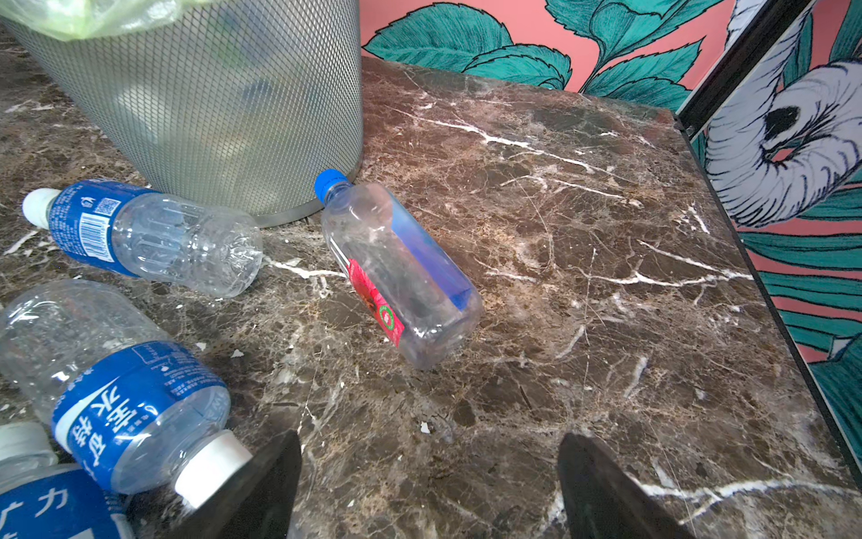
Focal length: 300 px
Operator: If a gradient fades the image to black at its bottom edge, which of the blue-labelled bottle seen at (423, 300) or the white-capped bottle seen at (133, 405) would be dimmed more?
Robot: The white-capped bottle.
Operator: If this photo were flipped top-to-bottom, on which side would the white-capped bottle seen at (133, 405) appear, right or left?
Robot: Left.
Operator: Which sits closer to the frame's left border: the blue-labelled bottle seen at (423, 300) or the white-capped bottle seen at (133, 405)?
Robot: The white-capped bottle.
